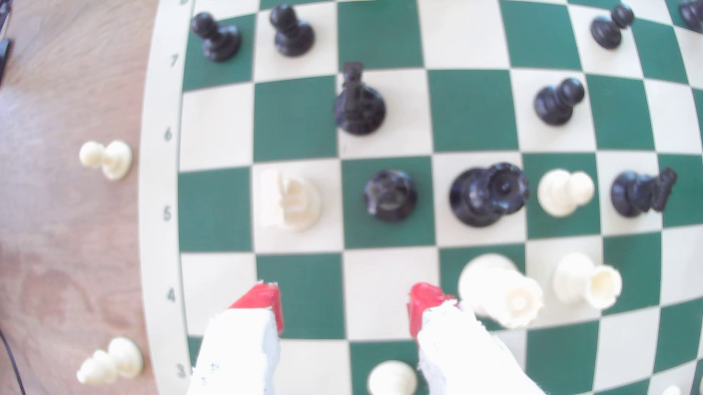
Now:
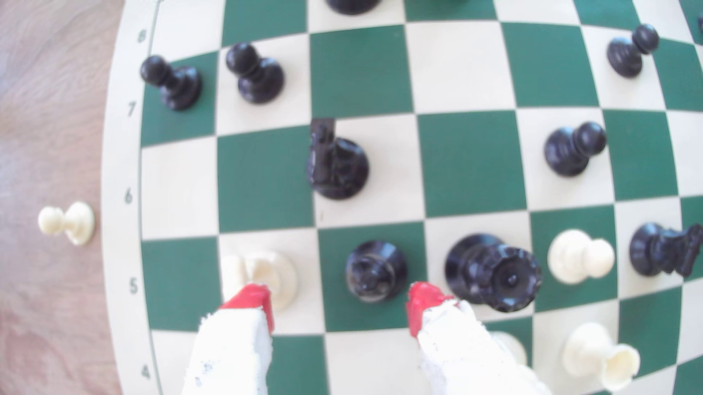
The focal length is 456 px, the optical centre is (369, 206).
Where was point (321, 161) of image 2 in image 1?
[351, 95]
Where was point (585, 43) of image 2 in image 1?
[571, 19]
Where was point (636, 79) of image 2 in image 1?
[616, 51]
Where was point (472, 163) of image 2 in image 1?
[472, 110]
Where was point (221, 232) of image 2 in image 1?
[254, 162]
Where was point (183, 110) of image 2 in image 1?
[223, 61]
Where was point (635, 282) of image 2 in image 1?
[617, 222]
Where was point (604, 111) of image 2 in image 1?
[587, 75]
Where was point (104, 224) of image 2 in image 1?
[142, 159]
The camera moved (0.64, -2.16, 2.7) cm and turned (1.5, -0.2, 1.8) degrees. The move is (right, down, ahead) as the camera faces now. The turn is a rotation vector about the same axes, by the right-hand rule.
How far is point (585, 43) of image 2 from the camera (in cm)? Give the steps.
In image 1: (571, 19)
Lens distortion: too large to triangulate
Depth ≈ 15.5 cm
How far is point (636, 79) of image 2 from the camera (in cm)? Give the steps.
In image 1: (616, 51)
Lens distortion: too large to triangulate
Depth ≈ 15.2 cm
